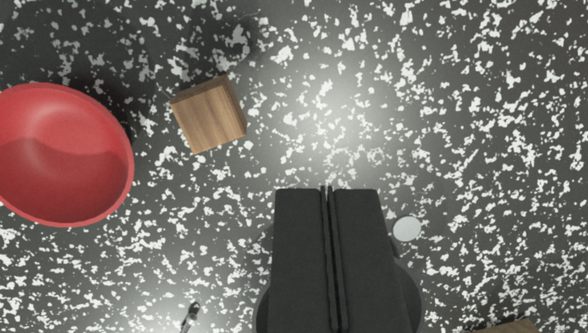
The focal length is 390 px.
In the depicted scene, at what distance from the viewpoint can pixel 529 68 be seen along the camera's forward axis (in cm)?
25.6

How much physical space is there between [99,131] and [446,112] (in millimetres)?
222

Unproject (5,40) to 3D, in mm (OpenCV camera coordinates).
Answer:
(-165, -72, 219)

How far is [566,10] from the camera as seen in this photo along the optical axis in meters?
0.244

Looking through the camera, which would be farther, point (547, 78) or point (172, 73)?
point (547, 78)

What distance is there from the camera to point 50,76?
0.228 m

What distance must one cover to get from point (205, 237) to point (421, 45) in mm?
192

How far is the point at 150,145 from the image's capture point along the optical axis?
0.249m

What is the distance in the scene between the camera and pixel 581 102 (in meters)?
0.268

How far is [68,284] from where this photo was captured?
281mm

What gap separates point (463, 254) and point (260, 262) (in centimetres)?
15.5

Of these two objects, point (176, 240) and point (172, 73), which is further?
point (176, 240)

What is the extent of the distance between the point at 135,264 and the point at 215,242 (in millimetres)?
60

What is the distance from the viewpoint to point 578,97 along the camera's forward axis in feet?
0.874

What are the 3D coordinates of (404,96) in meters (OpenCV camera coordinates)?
(0.071, -0.045, 0.254)

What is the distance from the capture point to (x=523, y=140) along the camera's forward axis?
0.899ft

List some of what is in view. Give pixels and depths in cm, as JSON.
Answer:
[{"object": "bowl", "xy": [53, 154], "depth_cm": 24.2}, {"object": "coin", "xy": [406, 228], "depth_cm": 28.9}, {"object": "block", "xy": [209, 114], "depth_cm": 21.4}, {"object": "bolt", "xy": [187, 325], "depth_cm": 29.7}]
